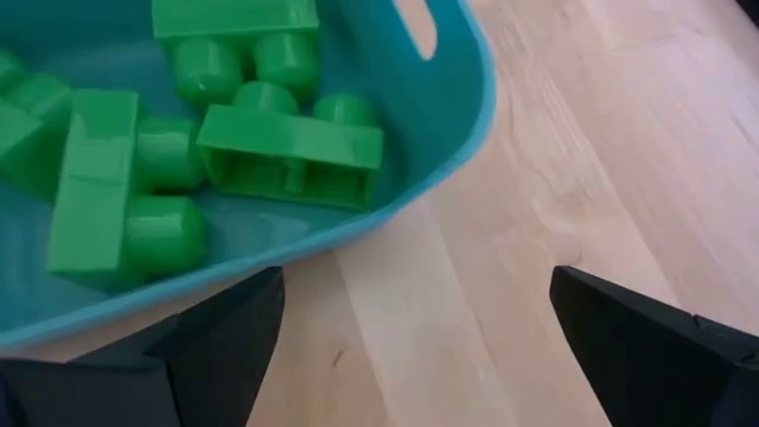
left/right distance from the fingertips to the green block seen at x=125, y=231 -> For the green block seen at x=125, y=231: 9.3 centimeters to the left.
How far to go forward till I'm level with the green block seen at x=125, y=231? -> Approximately 1.7 centimeters.
